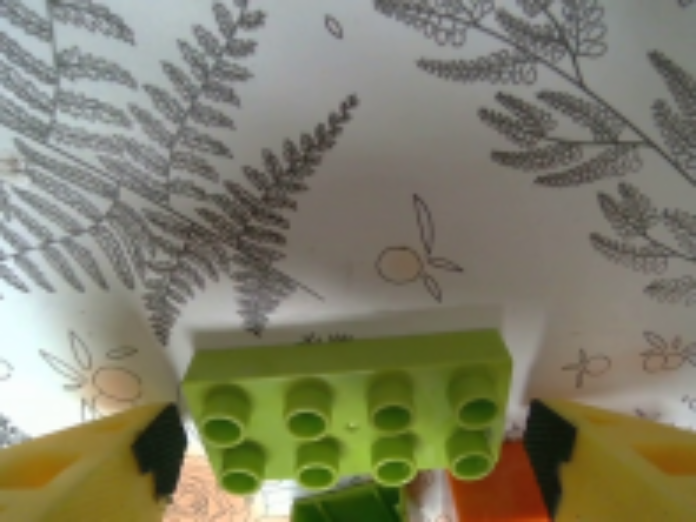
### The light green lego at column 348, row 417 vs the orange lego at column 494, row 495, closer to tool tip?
That would be the light green lego.

